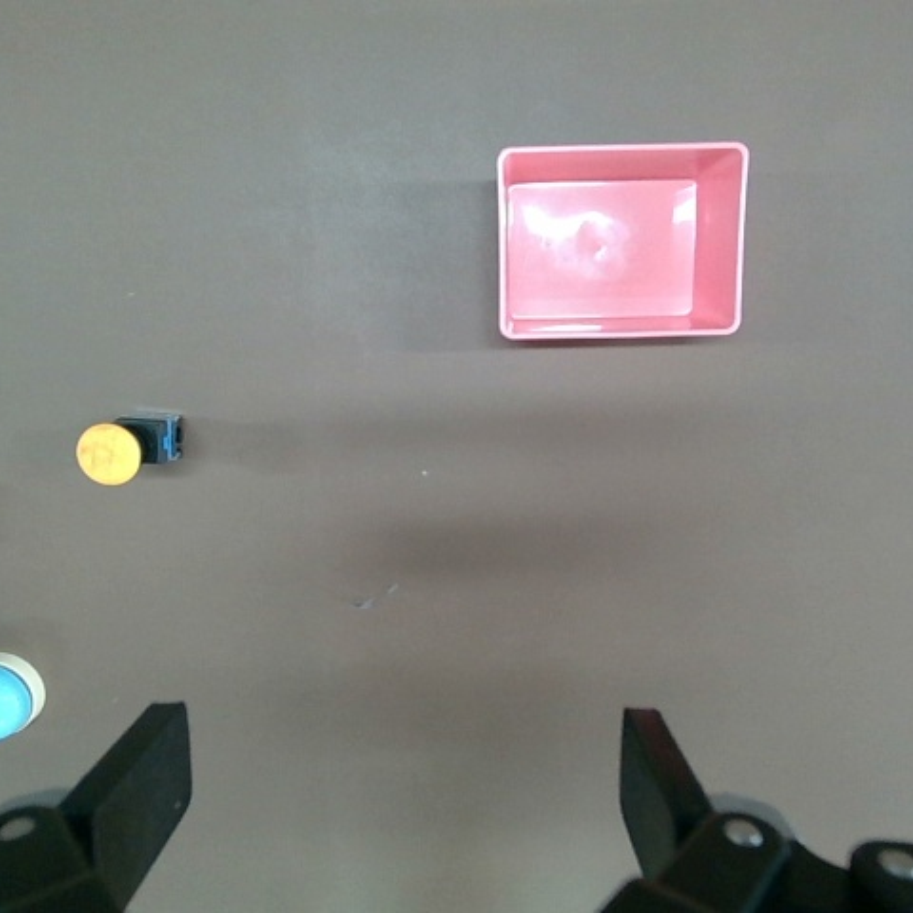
Input: Give the up/down error between the gripper's forward axis and the pink box at pixel (611, 248), measured in the wrist camera view. Reply in plain English.
Output: In the tool frame, the up-or-down offset from the tool line to the pink box at pixel (611, 248) is 16.3 centimetres up.
Input: left or right for the pink box at pixel (611, 248)
Reply in plain English.
Output: The side of the gripper that the pink box at pixel (611, 248) is on is the right.
